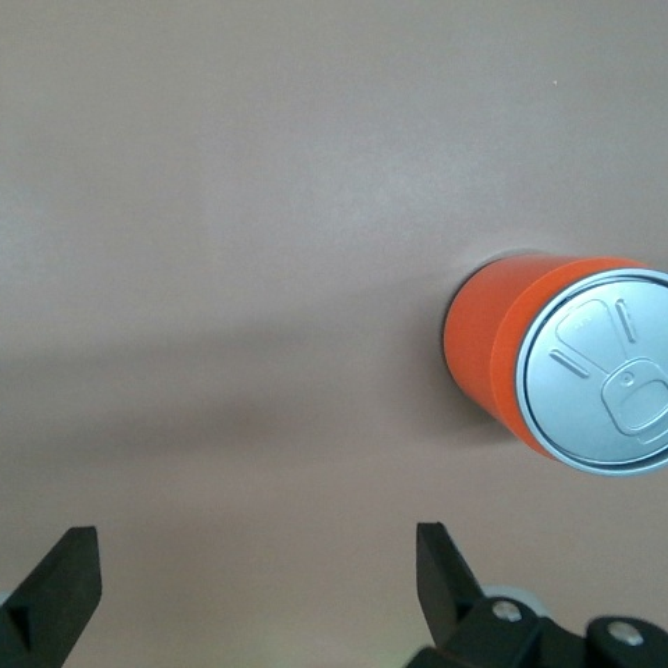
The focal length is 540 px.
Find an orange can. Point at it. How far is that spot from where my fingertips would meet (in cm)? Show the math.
Where the fingertips would meet: pixel (258, 532), depth ~ 16.4 cm
Orange can: pixel (599, 358), depth ~ 41.9 cm
Ahead = object depth - fingertip depth = 41.9 - 16.4 = 25.5 cm
Right of the fingertips ~ 24.9 cm
Down from the fingertips ~ -4.2 cm
Total distance = sqrt(ahead**2 + right**2 + down**2) = sqrt(25.5**2 + 24.9**2 + (-4.2)**2) = 35.9 cm
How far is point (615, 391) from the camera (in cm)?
42.3
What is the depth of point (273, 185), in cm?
59.6
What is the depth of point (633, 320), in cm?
41.3
